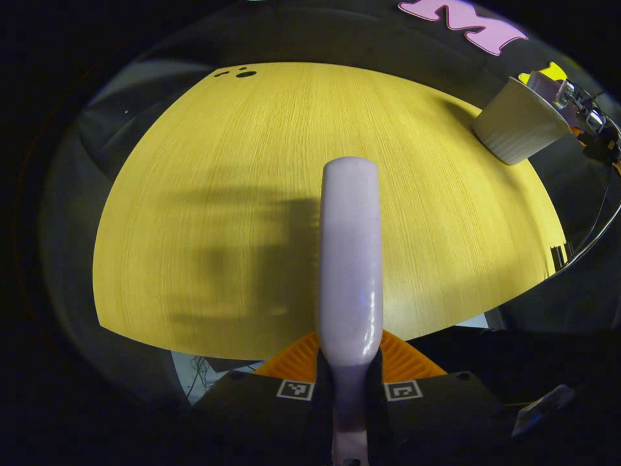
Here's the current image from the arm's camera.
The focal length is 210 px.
What distance separates the yellow bench at pixel (205,195) from the camera? (Unit: inches)
9.2 inches

How far is the point at (341,117) from where the picture was taken? (Unit: inches)
12.1 inches

Distance between the small broom at pixel (350,259) and the point at (436,113) please
(Unit: inches)
20.4 inches

Does the camera see the point at (447,165) at a greater distance than the point at (436,113)? (Y/N)
N

Which is nearest the camera out of the point at (264,296) and the small broom at pixel (350,259)?
the small broom at pixel (350,259)

